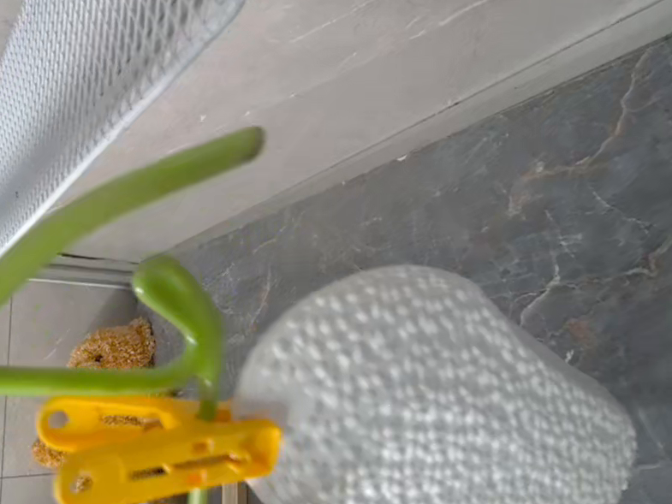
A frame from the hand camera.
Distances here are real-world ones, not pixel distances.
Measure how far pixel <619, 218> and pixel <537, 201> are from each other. I'd say 0.047 metres.
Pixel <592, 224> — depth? I'd estimate 0.370 metres.
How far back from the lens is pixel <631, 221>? It's about 0.356 metres away.
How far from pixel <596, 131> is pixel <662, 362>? Roughly 0.122 metres.
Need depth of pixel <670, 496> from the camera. 0.333 metres or so.
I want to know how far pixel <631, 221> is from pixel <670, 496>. Looks like 0.130 metres.
